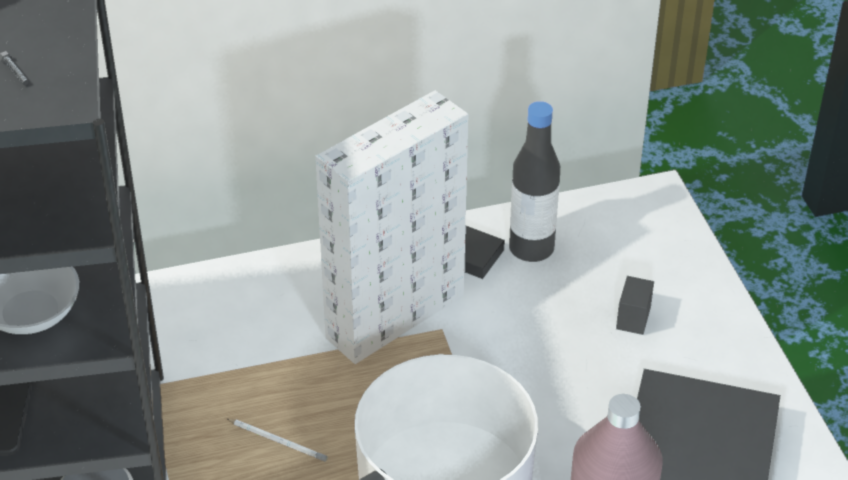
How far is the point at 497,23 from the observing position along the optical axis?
7.353 feet

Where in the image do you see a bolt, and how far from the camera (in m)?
(13, 67), 1.487 m

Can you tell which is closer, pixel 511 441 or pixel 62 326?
pixel 62 326

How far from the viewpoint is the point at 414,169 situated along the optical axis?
193.0cm

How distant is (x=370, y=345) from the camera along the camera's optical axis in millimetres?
2065

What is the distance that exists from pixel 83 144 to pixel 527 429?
0.597 m

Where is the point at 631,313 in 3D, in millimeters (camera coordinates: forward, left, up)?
(2081, -255, -90)

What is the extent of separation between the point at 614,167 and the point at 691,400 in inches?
23.35

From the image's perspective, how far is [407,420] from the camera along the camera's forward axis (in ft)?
6.485

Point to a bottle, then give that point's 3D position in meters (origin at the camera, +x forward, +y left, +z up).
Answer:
[535, 189], at (2.108, -0.139, 0.063)

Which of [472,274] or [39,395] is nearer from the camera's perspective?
[39,395]

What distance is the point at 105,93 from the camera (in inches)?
67.24

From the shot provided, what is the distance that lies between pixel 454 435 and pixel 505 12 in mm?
590

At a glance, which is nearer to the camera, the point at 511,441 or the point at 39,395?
the point at 39,395

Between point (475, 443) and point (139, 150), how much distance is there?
611 mm

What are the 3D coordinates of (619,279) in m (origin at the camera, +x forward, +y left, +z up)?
(2.172, -0.251, -0.051)

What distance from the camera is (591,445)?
1641 millimetres

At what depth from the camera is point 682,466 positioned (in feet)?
6.236

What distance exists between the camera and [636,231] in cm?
223.7
